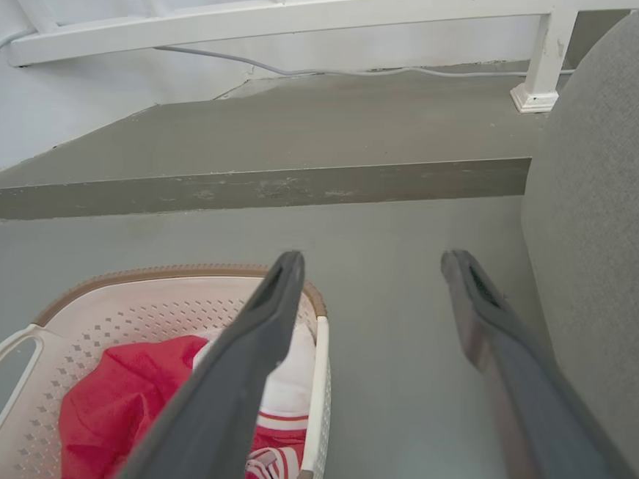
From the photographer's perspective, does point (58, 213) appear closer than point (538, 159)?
No

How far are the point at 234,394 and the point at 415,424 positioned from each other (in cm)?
34.9

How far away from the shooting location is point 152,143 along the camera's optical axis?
69.0 centimetres

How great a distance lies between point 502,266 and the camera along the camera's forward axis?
45.0cm

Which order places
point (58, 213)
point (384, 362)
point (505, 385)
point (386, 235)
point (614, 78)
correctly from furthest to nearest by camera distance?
point (58, 213), point (386, 235), point (384, 362), point (614, 78), point (505, 385)

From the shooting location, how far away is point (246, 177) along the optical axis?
0.581 meters

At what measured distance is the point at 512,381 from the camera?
6.3cm

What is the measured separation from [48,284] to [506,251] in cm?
69.7

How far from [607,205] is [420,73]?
0.587 metres

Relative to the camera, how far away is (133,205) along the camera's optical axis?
662 millimetres

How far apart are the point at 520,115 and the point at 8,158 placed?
92.1 cm

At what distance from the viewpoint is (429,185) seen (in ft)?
1.763

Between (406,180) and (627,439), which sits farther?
(406,180)

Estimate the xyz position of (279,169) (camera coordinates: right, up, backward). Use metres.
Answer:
(-0.059, 0.109, -0.564)

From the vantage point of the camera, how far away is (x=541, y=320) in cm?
38.9

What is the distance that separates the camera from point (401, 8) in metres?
0.478

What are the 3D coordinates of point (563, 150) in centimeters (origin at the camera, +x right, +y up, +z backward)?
(19.6, 7.2, -26.3)

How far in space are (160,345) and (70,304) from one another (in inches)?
3.68

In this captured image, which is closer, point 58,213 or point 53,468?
point 53,468

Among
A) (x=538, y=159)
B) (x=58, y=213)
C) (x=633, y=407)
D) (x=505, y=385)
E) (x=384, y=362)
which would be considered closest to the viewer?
(x=505, y=385)

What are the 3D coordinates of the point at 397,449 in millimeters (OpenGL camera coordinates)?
(78, -206, -347)

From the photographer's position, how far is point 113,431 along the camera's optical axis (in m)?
0.337

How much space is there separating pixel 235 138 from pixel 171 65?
0.273 meters
